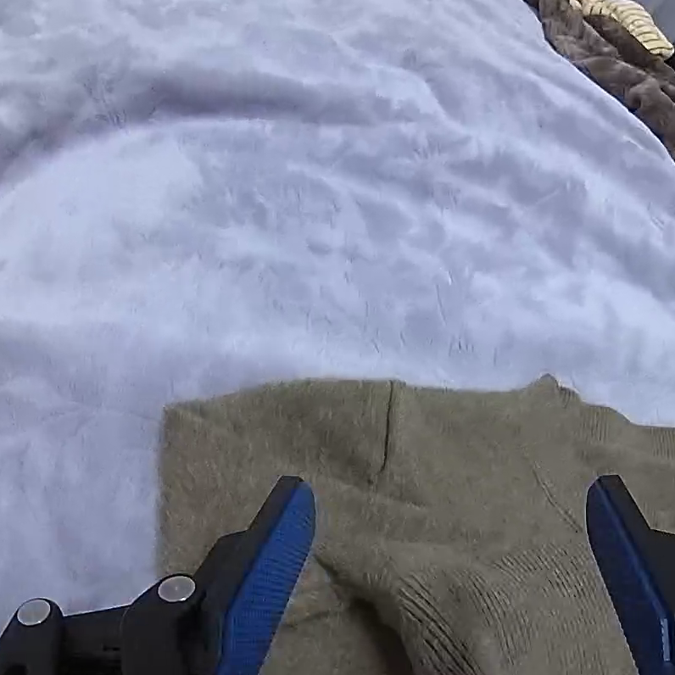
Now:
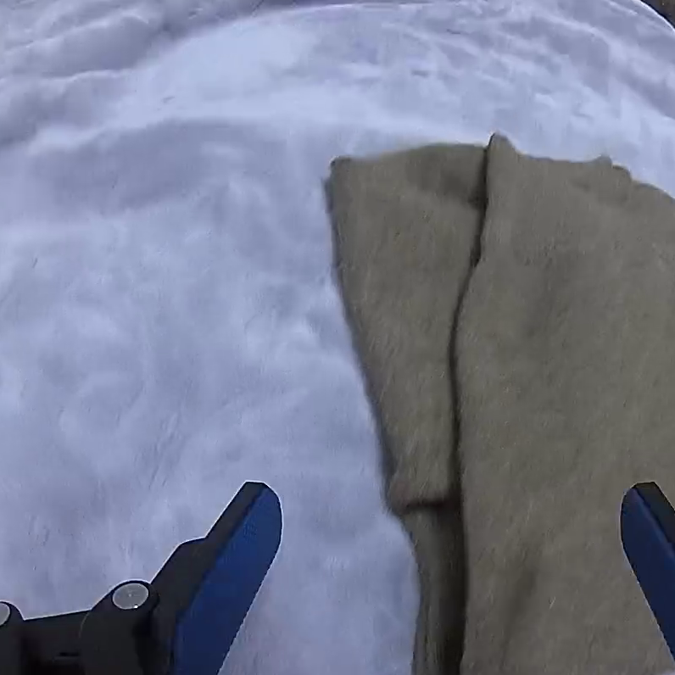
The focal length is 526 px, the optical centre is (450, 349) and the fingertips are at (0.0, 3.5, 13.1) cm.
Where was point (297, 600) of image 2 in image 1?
out of view
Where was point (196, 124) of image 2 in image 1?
[3, 334]
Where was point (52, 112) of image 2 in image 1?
out of view
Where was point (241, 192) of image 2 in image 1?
[45, 457]
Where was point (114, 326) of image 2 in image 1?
out of view
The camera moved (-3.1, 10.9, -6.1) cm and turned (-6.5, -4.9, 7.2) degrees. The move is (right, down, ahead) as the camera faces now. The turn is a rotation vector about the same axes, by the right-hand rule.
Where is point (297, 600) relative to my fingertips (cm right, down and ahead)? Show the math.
In image 1: out of view, so can't triangulate
Estimated depth ≈ 15.0 cm
Right of the camera ≈ -4.9 cm
Down from the camera ≈ 8.1 cm
Offset = (right, down, depth) - fingertips = (-4.9, 8.1, 15.0) - (0.0, 3.5, 13.1) = (-4.9, 4.6, 1.9) cm
Between the fingers? no
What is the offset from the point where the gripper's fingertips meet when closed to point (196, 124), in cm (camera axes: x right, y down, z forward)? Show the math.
In image 1: (3, 334)
Lens distortion: too large to triangulate
Estimated depth ≈ 22.0 cm
Right of the camera ≈ -12.5 cm
Down from the camera ≈ -11.1 cm
Offset = (right, down, depth) - fingertips = (-12.5, -11.1, 22.0) - (0.0, 3.5, 13.1) = (-12.5, -14.6, 8.9) cm
Between the fingers? no
